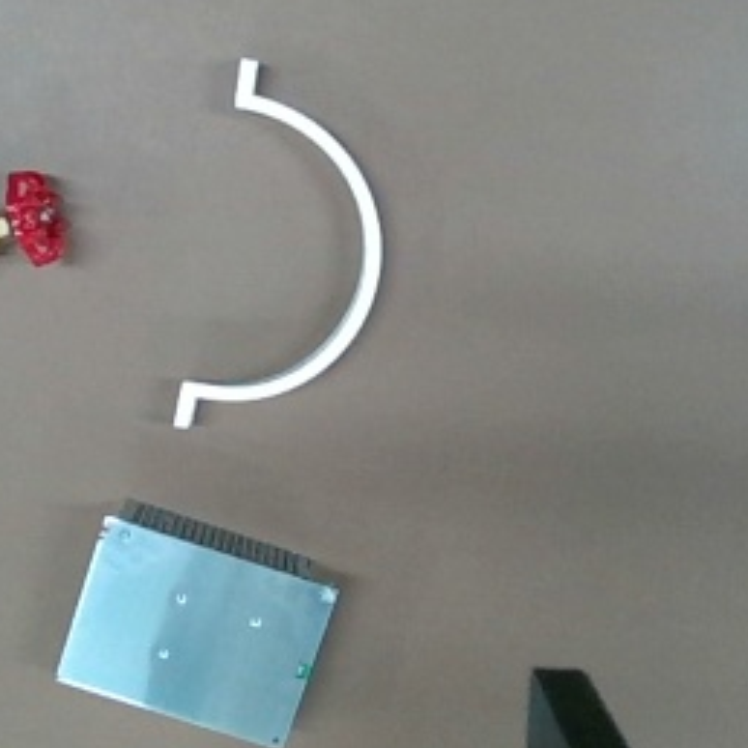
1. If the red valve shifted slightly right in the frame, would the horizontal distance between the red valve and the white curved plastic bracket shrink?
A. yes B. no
A
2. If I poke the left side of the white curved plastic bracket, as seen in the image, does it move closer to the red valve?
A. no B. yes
A
